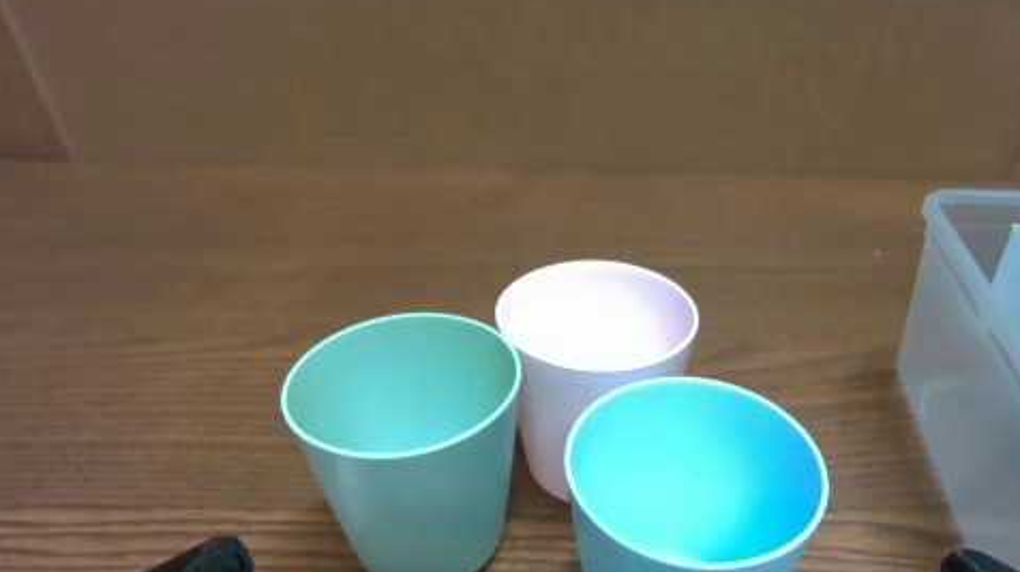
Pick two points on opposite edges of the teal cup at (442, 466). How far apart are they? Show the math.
Real size ≈ 9.9 cm
Edge pixels: (367, 322), (489, 557)
Apparent size = √((489 − 367)² + (557 − 322)²) = 265 px
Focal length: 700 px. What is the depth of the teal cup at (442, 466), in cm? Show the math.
Depth = focal length × real size / apparent size = 700 × 9.9 / 265 = 26.2 cm
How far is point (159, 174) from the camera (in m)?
0.566
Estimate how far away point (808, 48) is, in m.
0.535
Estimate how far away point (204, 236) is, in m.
0.484
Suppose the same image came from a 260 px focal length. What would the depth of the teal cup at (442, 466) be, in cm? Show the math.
Depth = focal length × real size / apparent size = 260 × 9.9 / 265 = 9.7 cm
